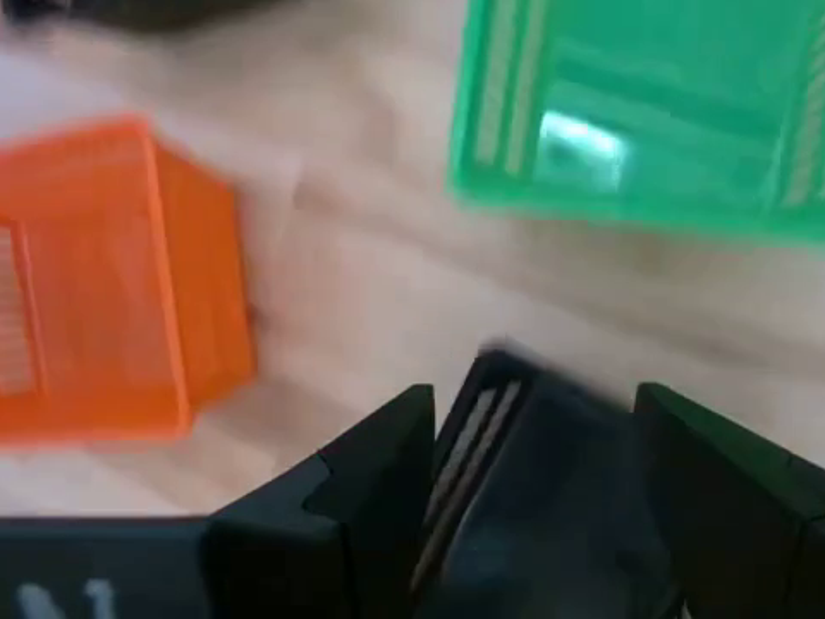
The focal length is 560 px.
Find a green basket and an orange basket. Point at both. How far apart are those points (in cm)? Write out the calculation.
Green basket: at (686, 114), depth ~ 19.8 cm
Orange basket: at (90, 341), depth ~ 27.0 cm
Gap across the image ~ 27.7 cm
Depth gap = 27.0 - 19.8 = 7.2 cm
Total distance = sqrt(gap across the image**2 + depth gap**2) = sqrt(27.7**2 + 7.2**2) = 28.6 cm
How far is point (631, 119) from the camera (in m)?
0.202
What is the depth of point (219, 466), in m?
0.257
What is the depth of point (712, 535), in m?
0.076
